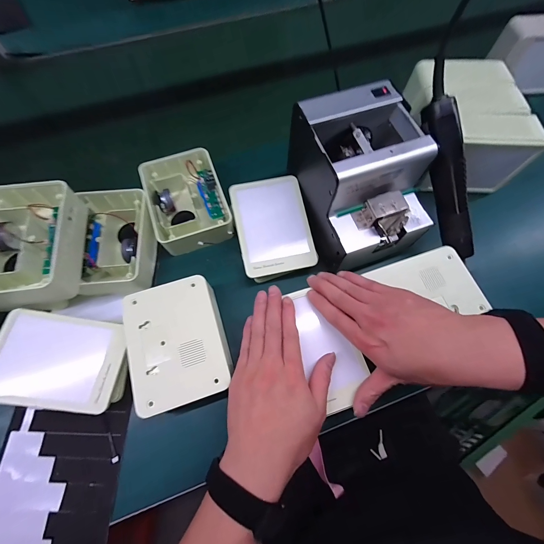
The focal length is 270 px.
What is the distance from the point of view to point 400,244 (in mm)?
380

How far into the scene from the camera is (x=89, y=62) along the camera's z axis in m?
0.599

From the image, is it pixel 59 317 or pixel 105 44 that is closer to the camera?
pixel 59 317

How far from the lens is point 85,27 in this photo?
565mm

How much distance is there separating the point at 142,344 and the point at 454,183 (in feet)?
1.382

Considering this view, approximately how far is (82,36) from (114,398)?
0.728m

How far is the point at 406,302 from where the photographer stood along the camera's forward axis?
0.260m

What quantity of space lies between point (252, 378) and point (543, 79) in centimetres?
73.9

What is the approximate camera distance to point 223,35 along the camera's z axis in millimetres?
635

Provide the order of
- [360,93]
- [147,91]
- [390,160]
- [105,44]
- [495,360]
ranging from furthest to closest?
[147,91]
[105,44]
[360,93]
[390,160]
[495,360]

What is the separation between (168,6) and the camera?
0.588 meters

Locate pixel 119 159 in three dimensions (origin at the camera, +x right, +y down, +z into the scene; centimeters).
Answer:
(-29.4, -21.6, 52.0)

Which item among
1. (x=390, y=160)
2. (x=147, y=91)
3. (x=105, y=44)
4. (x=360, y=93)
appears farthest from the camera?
(x=147, y=91)

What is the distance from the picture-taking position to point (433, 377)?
235 millimetres

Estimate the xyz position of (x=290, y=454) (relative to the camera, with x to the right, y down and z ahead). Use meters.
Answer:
(0.016, 0.159, 0.236)

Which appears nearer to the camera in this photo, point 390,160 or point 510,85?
point 390,160

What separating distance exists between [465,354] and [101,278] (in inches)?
17.78

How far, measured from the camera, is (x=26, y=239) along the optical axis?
0.312 metres

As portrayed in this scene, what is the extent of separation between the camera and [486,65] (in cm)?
41.7

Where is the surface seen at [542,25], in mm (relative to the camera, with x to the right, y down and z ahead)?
(470, -429, 469)

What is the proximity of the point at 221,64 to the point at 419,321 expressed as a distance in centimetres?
75.5

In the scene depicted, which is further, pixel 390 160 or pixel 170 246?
pixel 170 246

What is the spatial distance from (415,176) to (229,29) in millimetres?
598
